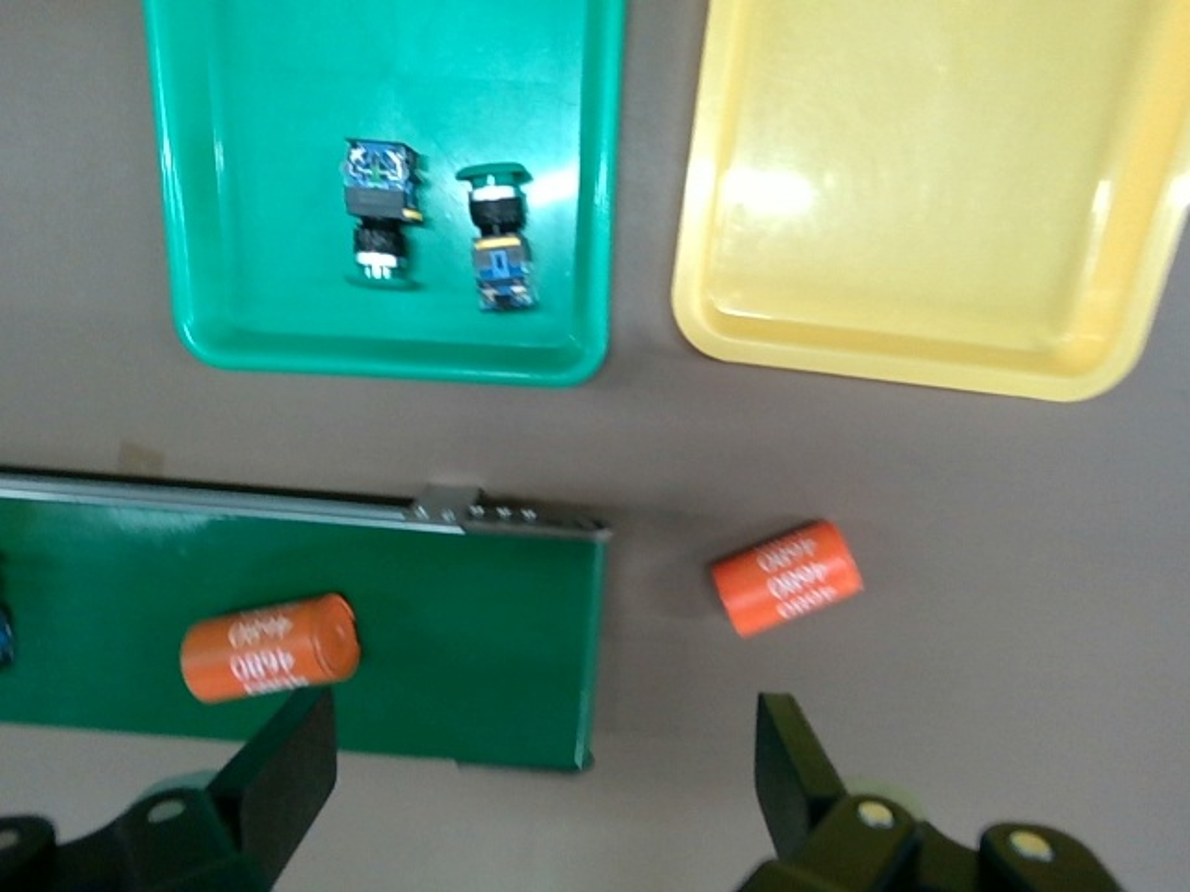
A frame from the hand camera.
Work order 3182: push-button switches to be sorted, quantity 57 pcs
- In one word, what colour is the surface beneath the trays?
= Grey
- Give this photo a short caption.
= Robot gripper above a sorting area
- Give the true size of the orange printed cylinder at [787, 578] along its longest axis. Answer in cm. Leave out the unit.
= 8.4
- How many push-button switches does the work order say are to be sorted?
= The work order lists 57 pcs to be sorted.
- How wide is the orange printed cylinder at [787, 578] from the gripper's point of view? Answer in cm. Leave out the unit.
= 4.9
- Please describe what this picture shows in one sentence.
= Seen from above, a black gripper reaches toward a green conveyor-like platform with an orange cylinder on it, while another orange cylinder lies on the grey surface near an empty yellow tray and a green tray holding two push-button switches.
